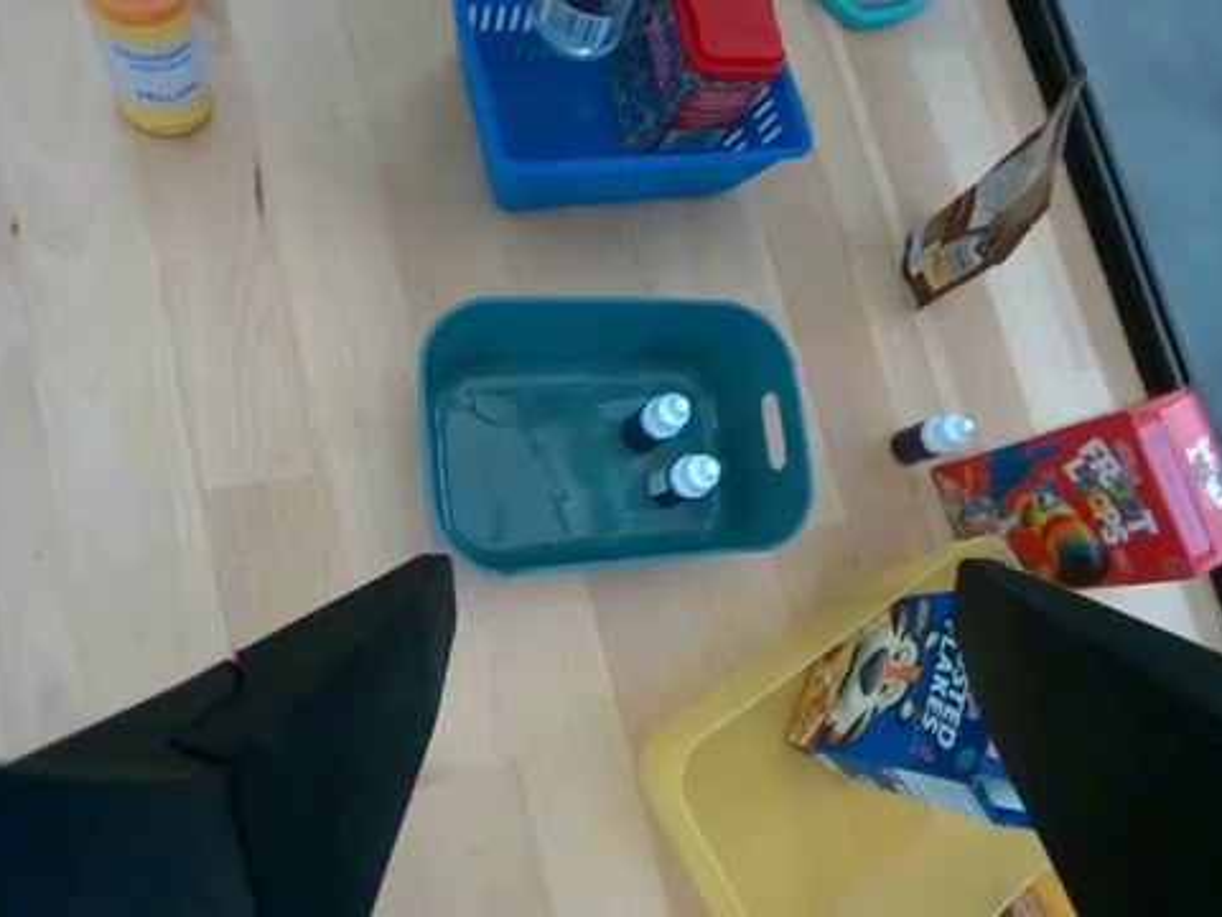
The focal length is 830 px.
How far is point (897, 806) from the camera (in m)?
0.388
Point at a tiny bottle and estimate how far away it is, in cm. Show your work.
Location: (933, 441)
Edge pixels: (892, 450), (973, 426)
Apparent size = sqrt((973 - 892)^2 + (450 - 426)^2) = 84 px
True size: about 4.2 cm
Distance = focal length * true size / apparent size = 830 * 4.2 / 84 = 41.5 cm
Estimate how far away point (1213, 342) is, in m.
1.851
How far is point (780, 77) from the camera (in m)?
0.377
